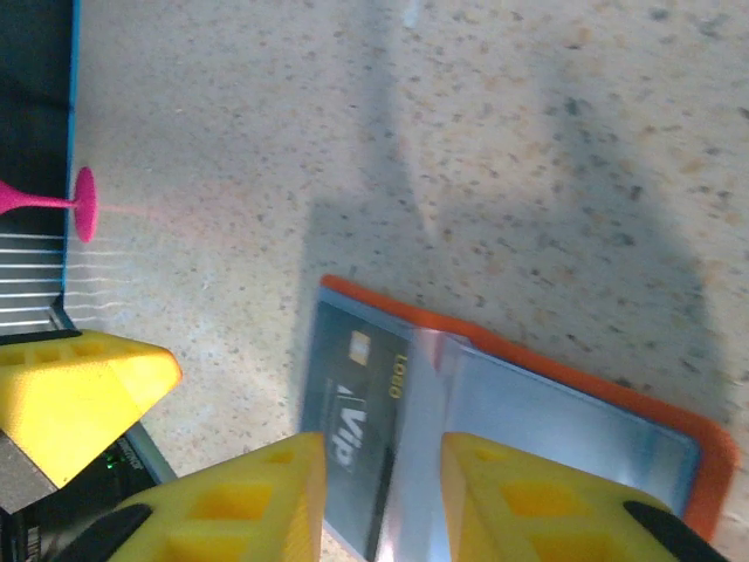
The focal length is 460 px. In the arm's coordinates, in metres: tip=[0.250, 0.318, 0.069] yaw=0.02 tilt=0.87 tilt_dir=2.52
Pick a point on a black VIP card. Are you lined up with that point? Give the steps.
Black VIP card: pixel (357, 368)
Where the gripper would land if it went straight down: (505, 409)
Offset right in the picture ≈ -0.059 m
Offset up in the picture ≈ 0.006 m
Picture right, in the arm's axes = (cos(yaw), sin(yaw)) = (cos(0.02), sin(0.02)) = (1.000, 0.020)
Picture up, in the arm's axes = (-sin(yaw), cos(yaw)) = (-0.020, 1.000)
Move = offset right × picture right + offset up × picture up = -0.059 × (1.000, 0.020) + 0.006 × (-0.020, 1.000) = (-0.059, 0.005) m
Goal = tip + move = (0.250, 0.318) + (-0.059, 0.005) = (0.191, 0.323) m
Length of the move = √((-0.059)² + 0.005²) = 0.059 m
Lined up (within 0.02 m)? 0.059 ≥ 0.02, so no
